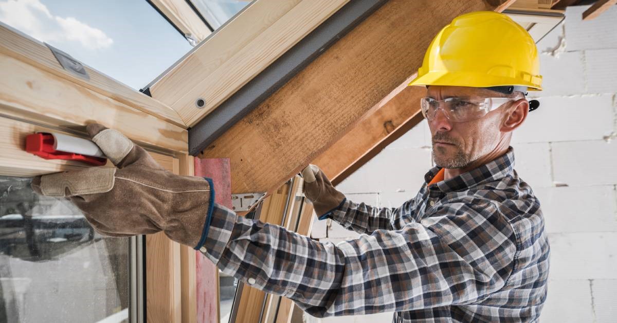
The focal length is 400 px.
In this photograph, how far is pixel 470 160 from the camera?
4.03 feet

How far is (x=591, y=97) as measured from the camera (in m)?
2.81

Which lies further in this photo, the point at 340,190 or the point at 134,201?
the point at 340,190

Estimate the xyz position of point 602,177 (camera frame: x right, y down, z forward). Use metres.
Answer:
(2.04, 0.11, 2.79)

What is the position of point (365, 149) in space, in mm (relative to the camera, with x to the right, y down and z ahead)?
(333, -68, 2361)

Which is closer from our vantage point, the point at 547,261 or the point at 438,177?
the point at 547,261

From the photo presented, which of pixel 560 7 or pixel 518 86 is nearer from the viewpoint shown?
pixel 518 86

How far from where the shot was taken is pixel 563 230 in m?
2.83

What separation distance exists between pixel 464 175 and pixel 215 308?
858 millimetres

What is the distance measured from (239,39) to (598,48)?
289 cm

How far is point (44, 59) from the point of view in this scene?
54 centimetres

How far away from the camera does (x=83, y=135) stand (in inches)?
26.1

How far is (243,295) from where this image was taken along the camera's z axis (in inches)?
73.0

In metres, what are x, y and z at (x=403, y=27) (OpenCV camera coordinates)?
(0.27, -0.38, 1.15)

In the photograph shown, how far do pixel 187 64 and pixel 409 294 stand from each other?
718 millimetres

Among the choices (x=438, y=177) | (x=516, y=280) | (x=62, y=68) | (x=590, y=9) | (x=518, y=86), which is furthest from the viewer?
(x=590, y=9)

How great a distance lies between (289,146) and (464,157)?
549mm

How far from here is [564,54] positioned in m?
2.83

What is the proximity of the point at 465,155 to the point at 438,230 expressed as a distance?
0.42 m

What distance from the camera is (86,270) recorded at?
884 millimetres

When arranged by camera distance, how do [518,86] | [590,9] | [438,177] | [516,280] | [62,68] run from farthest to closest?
[590,9] > [438,177] > [518,86] > [516,280] > [62,68]

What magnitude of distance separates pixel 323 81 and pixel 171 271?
0.64 metres

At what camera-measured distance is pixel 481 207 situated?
970 mm
